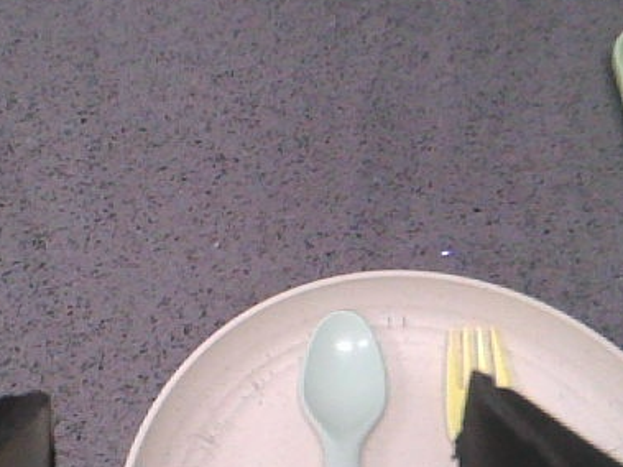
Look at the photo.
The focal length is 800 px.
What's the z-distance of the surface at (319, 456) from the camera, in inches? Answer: 12.0
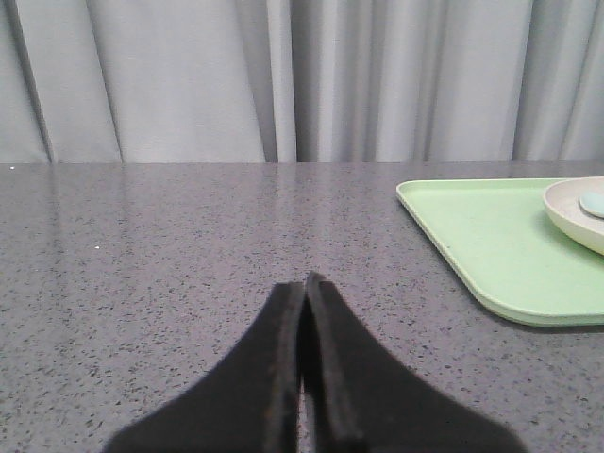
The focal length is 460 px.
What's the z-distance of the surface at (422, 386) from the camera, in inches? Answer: 2.8
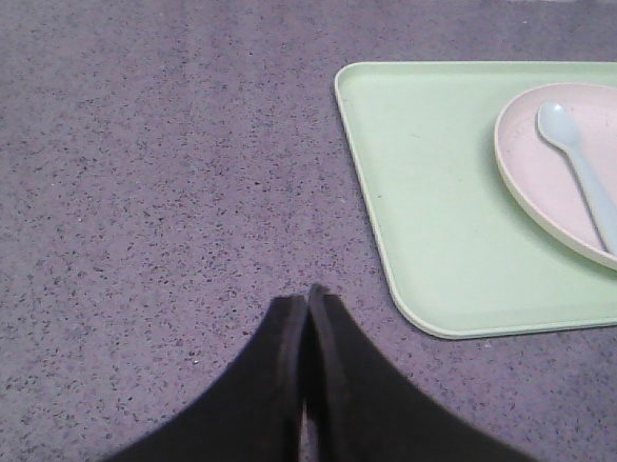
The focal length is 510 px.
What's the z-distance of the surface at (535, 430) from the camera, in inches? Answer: 11.3
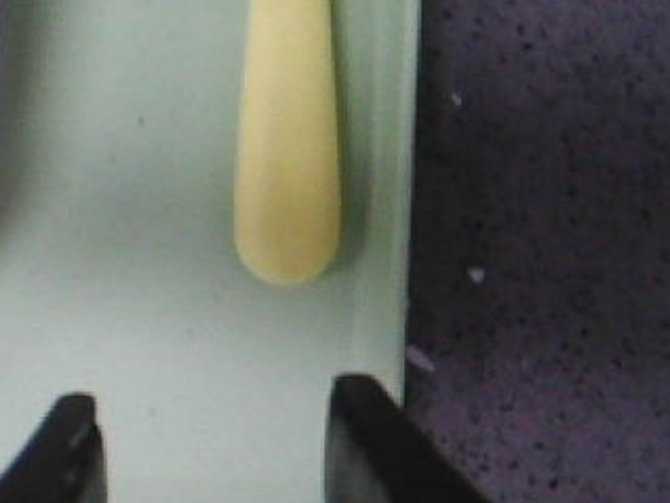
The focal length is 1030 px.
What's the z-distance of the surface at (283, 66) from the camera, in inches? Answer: 8.3
